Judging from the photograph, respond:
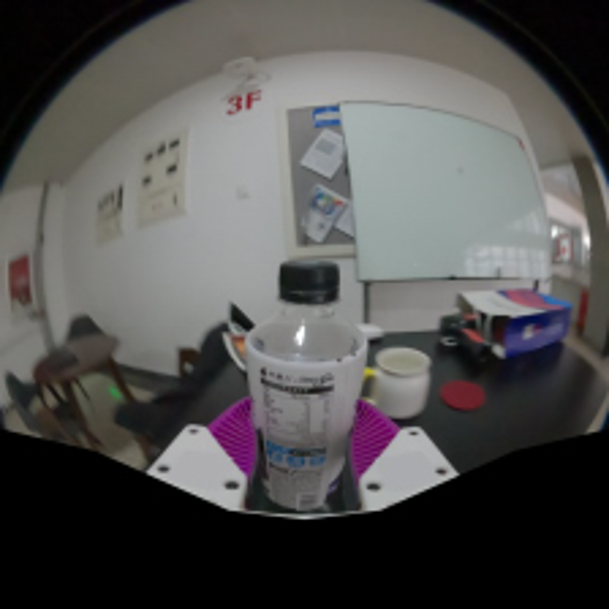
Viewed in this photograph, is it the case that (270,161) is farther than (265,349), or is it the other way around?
(270,161)

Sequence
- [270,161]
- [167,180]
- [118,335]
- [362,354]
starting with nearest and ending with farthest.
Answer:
[362,354] < [270,161] < [167,180] < [118,335]

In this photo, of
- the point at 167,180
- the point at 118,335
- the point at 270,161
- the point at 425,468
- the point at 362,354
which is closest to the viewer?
the point at 425,468

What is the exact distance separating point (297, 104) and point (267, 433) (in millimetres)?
1682

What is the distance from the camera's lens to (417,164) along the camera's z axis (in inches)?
31.95

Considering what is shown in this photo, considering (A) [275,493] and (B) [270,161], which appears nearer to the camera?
(A) [275,493]

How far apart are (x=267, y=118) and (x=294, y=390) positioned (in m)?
1.673

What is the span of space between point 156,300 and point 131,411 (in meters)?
1.301

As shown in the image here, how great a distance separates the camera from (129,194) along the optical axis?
1441 millimetres

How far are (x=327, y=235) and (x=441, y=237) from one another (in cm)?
65.0

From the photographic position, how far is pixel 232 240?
141.7 centimetres

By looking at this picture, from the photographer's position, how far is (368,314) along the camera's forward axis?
3.479 ft

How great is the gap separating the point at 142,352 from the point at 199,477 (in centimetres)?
229.7

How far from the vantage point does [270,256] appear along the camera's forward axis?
4.616 feet

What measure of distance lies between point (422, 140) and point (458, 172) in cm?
21.9

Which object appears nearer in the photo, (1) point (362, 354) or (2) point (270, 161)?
(1) point (362, 354)

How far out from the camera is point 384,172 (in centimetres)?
84.3

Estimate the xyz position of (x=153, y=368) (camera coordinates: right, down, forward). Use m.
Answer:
(-1.395, 0.597, 1.807)

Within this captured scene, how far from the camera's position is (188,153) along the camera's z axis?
130.0 cm

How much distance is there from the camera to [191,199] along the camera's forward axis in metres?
1.385

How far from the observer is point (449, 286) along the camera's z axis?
1.248 m

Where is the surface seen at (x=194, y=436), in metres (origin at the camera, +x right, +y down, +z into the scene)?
(-0.051, 0.061, 0.088)

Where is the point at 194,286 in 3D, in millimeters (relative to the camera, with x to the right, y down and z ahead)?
(-770, -118, 1533)
